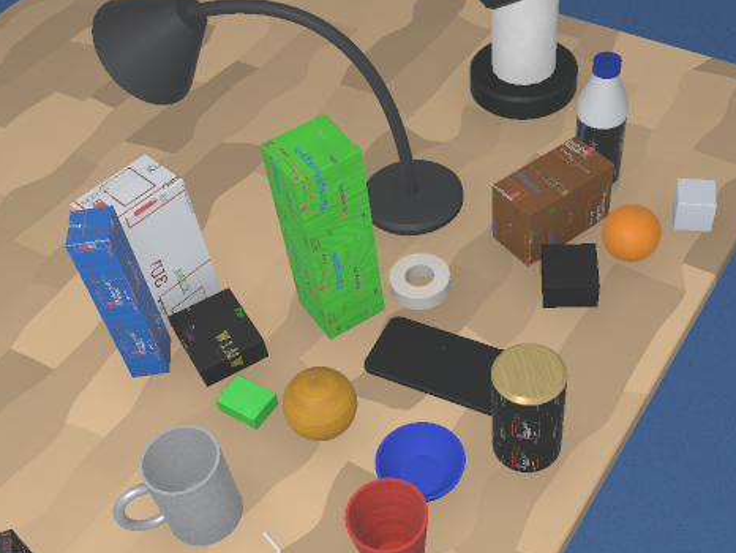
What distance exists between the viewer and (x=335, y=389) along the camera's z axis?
35.81 inches

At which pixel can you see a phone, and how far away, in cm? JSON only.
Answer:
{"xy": [435, 362], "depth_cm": 98.5}

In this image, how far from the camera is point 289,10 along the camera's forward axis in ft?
3.272

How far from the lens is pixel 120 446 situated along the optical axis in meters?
0.969

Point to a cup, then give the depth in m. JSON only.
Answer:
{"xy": [389, 526], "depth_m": 0.846}

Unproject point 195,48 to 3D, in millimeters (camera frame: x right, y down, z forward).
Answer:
(-183, -242, 1058)

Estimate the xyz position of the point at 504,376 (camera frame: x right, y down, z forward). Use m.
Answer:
(0.118, 0.086, 0.825)

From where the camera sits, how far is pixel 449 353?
3.251 feet

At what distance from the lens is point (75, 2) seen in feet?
5.001

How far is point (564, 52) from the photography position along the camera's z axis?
1.262 meters

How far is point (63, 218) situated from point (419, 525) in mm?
630

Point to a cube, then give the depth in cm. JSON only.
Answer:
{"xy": [694, 204], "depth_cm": 105.0}

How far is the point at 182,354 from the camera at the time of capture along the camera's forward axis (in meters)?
1.039

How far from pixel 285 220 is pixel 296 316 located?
0.467 ft

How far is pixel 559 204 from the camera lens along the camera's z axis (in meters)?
1.031

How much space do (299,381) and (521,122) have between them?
505mm
